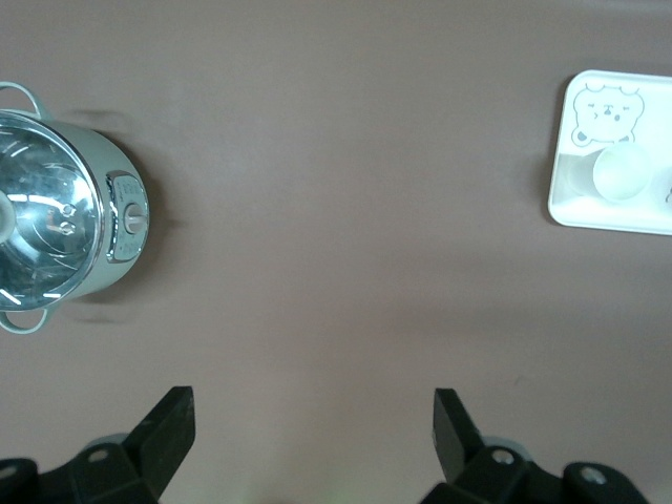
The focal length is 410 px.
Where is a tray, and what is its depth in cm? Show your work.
Position in the image: (614, 215)
Endpoints: (608, 229), (622, 73)
Apparent size = √((622 − 608)² + (229 − 73)²) = 157 px
True size ≈ 22.2 cm
Distance = focal length × true size ÷ apparent size = 410 × 22.2 ÷ 157 = 58.0 cm
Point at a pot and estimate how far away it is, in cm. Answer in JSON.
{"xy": [63, 221], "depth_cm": 53.0}
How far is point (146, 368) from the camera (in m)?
0.66
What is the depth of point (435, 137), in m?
0.60
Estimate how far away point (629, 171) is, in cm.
52.1
